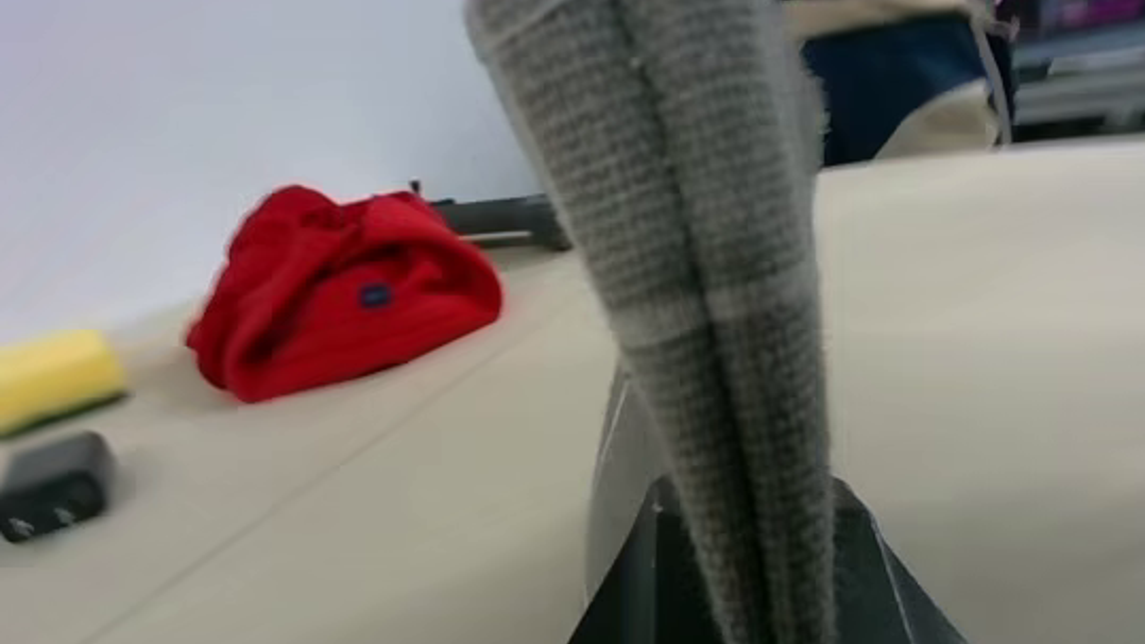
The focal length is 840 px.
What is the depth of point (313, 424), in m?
0.386
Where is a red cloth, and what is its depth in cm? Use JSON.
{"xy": [340, 313], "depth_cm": 42.8}
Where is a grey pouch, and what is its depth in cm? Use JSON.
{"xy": [680, 241], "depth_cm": 5.7}
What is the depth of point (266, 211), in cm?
47.9
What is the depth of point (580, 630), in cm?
6.7
